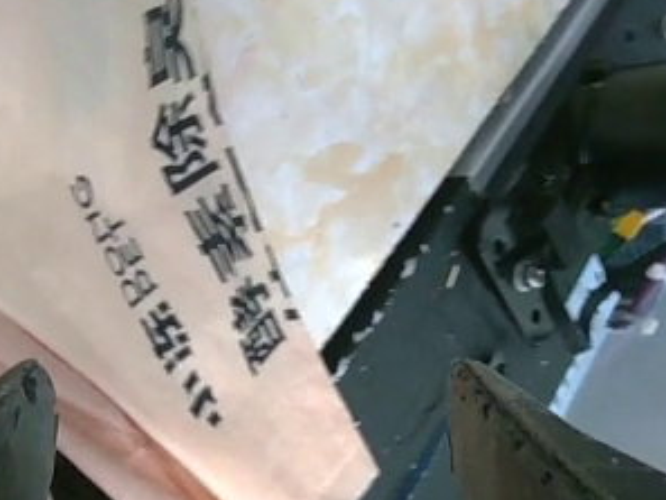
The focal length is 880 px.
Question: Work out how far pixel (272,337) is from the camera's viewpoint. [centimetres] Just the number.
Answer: 25

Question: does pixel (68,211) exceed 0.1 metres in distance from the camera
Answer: yes

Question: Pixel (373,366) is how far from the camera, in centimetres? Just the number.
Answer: 31

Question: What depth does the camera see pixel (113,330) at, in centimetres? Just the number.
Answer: 19

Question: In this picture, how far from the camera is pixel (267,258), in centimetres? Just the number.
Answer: 25

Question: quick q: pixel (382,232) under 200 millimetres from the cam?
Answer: no

